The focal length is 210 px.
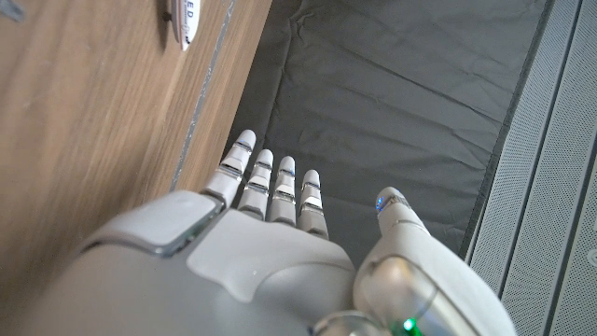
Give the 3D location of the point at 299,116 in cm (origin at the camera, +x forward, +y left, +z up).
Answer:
(56.9, 0.6, 15.0)

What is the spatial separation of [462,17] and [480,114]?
0.941 ft

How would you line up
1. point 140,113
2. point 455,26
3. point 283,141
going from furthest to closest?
point 455,26 > point 283,141 > point 140,113

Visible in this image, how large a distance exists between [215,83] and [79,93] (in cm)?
22.0

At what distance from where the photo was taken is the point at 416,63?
0.62 m

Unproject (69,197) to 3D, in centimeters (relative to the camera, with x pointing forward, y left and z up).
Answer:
(12.3, 13.8, -1.2)

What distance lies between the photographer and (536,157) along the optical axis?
3.472 feet

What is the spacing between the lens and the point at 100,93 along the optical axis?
0.12m

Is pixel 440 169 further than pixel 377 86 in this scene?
Yes

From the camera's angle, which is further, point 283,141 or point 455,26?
point 455,26

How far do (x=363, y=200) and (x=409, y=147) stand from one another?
213mm

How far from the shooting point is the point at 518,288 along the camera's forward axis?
1047mm

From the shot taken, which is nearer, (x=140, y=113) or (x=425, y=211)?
(x=140, y=113)

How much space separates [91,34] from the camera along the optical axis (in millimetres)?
106

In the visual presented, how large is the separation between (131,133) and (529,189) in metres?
1.61

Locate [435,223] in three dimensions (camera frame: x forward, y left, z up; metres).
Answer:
(0.692, -0.445, -0.149)

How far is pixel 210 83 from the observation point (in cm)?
29.0

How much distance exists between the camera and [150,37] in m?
0.15

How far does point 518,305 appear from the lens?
1028 millimetres

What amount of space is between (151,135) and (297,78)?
1.451ft

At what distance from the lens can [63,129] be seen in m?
0.11

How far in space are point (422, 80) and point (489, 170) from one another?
0.39 metres

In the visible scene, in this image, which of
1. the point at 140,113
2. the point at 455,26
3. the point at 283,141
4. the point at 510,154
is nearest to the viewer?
the point at 140,113
